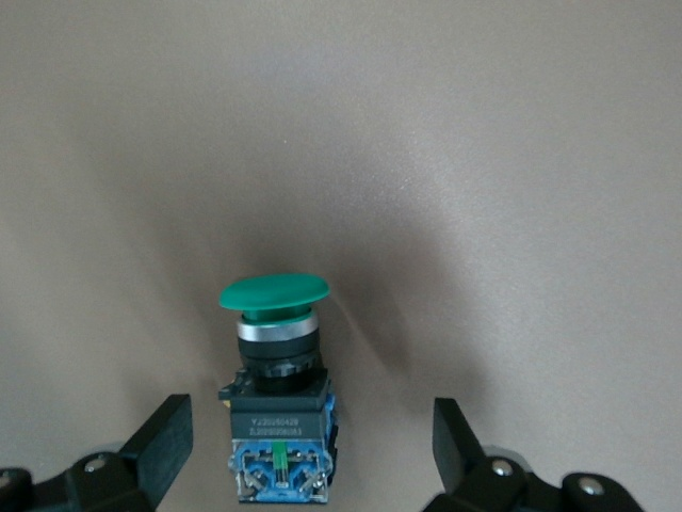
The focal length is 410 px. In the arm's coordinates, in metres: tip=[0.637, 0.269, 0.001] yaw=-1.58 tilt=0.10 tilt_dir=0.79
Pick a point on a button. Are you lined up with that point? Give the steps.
Button: pixel (275, 395)
Spot straight below the gripper: (316, 407)
Offset right in the image: about -0.010 m
Offset up in the image: about 0.015 m
Image right, in the arm's axes = (cos(yaw), sin(yaw)) = (cos(-1.58), sin(-1.58)) = (-0.009, -1.000)
Image up, in the arm's axes = (-sin(yaw), cos(yaw)) = (1.000, -0.009)
Move = offset right * image right + offset up * image up = -0.010 * (-0.009, -1.000) + 0.015 * (1.000, -0.009) = (0.015, 0.010) m
Goal = tip + move = (0.637, 0.269) + (0.015, 0.010) = (0.652, 0.279) m
Distance to move = sqrt(0.015^2 + 0.010^2) = 0.018 m
Lined up (within 0.02 m)? 0.018 < 0.02, so yes
